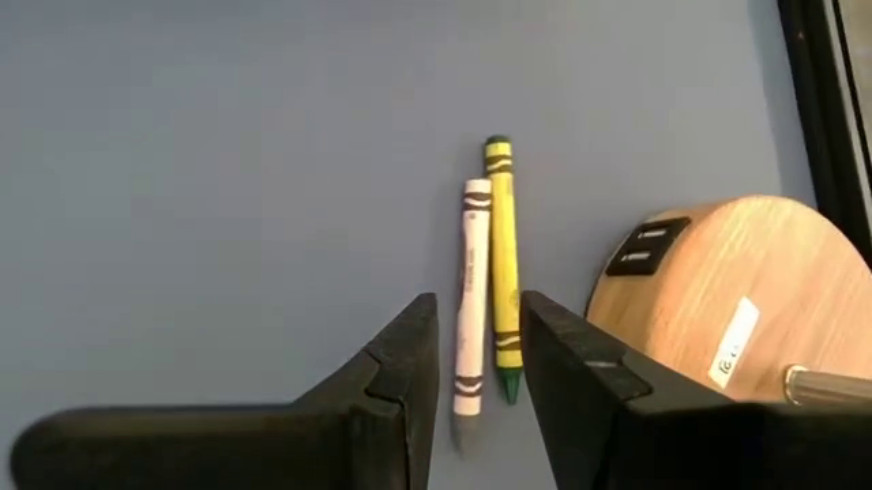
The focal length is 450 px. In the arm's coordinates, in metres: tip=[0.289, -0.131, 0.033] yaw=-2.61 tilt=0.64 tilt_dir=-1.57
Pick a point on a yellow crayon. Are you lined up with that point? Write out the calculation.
Yellow crayon: at (497, 147)
Where the gripper would land if lowered vertically: (427, 321)
Offset right in the picture ≈ 0.021 m
Offset up in the picture ≈ 0.060 m
Picture right, in the arm's axes = (cos(yaw), sin(yaw)) = (cos(-2.61), sin(-2.61)) = (-0.862, -0.507)
Picture up, in the arm's axes = (-sin(yaw), cos(yaw)) = (0.507, -0.862)
Move = offset right × picture right + offset up × picture up = 0.021 × (-0.862, -0.507) + 0.060 × (0.507, -0.862) = (0.012, -0.062) m
Target = tip + move = (0.289, -0.131) + (0.012, -0.062) = (0.301, -0.193) m
Length of the move = √(0.012² + (-0.062)²) = 0.063 m
Lined up (within 0.02 m)? 0.063 ≥ 0.02, so no
